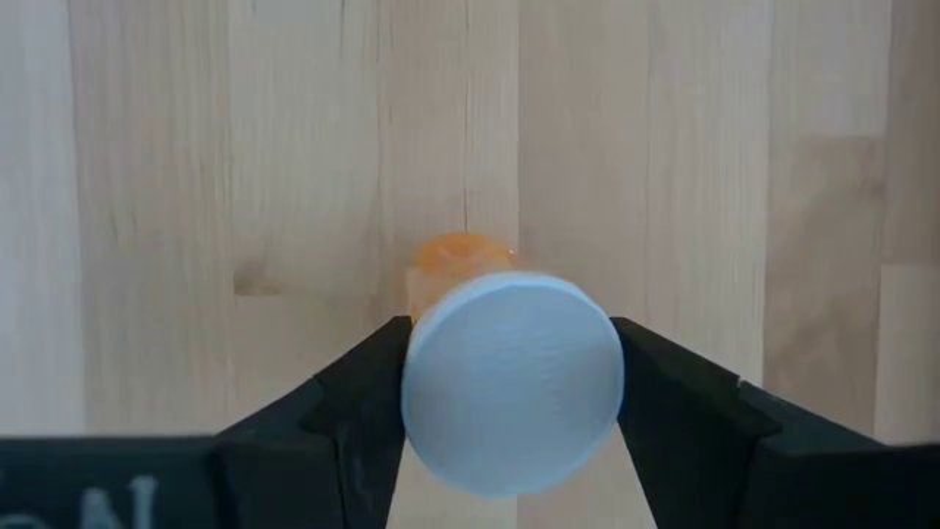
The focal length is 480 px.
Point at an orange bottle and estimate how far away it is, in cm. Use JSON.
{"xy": [505, 373], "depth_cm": 8.7}
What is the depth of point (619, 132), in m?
0.168
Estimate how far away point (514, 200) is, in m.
0.165
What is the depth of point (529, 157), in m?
0.165
